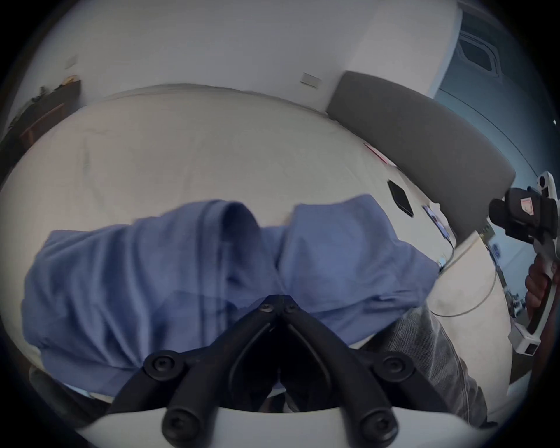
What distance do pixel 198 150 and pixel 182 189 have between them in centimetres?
10.7

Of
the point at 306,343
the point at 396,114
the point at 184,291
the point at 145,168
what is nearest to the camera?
the point at 306,343

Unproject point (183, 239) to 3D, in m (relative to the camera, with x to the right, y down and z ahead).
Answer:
(-0.090, 0.013, 0.136)

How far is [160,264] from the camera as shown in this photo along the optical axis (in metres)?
0.121

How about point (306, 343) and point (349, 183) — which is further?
point (349, 183)

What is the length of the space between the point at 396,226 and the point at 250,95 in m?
1.060

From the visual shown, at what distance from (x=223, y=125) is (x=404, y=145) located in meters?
0.944

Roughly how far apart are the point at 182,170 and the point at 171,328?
0.190 m

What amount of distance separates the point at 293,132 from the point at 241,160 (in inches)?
11.34

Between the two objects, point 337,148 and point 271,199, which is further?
point 337,148

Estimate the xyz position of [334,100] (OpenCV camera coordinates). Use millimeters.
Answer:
(475, -1084, 1131)

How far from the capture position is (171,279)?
118 mm

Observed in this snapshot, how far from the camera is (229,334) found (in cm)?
6.4

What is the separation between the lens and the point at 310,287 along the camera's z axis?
5.95 inches

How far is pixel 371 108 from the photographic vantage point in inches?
32.99

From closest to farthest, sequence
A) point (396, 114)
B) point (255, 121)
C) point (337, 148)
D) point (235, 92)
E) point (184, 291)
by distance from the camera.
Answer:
point (184, 291), point (255, 121), point (337, 148), point (396, 114), point (235, 92)

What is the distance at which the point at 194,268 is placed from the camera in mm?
128

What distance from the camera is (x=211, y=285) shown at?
0.414 ft

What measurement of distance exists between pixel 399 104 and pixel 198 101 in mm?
1082

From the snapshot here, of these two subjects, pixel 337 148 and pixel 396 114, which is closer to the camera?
pixel 337 148

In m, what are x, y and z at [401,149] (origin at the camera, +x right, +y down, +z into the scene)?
(0.697, -0.435, 0.724)

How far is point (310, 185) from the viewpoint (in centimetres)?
26.3

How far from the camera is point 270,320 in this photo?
7.6cm
